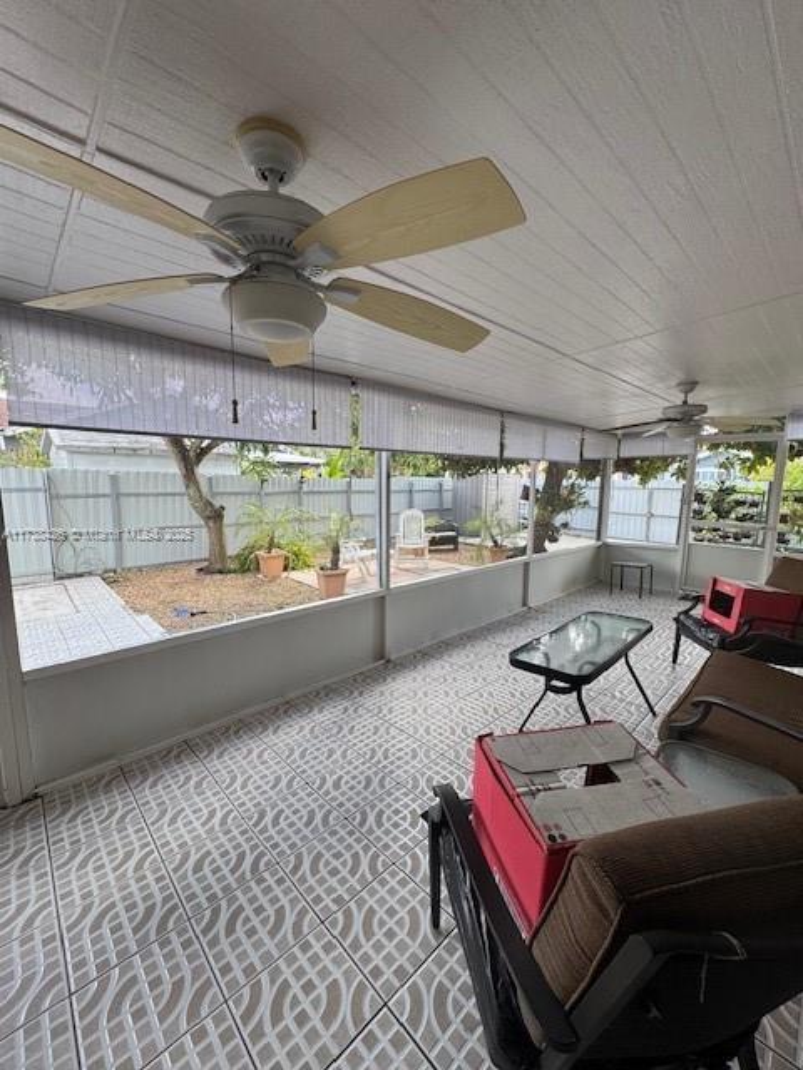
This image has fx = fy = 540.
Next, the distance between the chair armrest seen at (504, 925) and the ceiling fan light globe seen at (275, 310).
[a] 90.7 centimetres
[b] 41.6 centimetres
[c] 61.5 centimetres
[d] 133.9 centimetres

[d] 133.9 centimetres

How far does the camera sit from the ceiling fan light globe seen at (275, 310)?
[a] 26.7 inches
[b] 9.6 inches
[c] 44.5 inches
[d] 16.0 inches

[c] 44.5 inches

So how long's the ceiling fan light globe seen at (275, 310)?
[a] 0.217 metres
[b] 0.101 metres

[a] 0.217 metres

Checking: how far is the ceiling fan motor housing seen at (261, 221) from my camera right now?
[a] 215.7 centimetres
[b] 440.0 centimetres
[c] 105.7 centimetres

[c] 105.7 centimetres

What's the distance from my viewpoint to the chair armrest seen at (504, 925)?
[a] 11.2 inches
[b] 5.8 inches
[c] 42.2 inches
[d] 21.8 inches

[c] 42.2 inches

